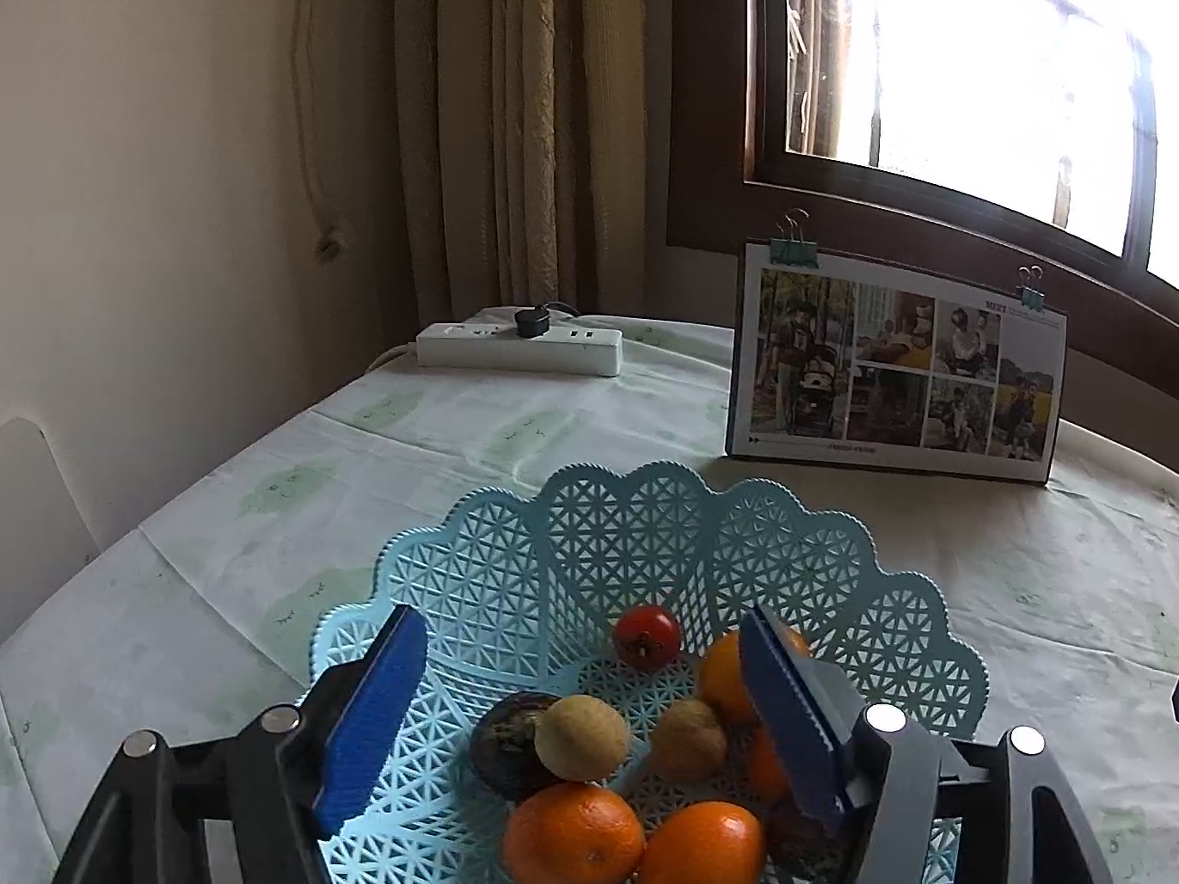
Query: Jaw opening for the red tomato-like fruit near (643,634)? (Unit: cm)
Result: 2.6 centimeters
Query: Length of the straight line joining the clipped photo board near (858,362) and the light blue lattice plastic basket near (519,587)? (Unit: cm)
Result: 25.9 centimeters
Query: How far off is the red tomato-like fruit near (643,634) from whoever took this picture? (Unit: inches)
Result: 7.5 inches
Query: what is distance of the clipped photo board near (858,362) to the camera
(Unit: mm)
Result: 308 millimeters
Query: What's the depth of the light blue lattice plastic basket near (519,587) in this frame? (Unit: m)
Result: 0.210 meters
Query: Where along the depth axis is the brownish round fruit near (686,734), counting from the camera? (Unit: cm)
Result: 15.1 centimeters
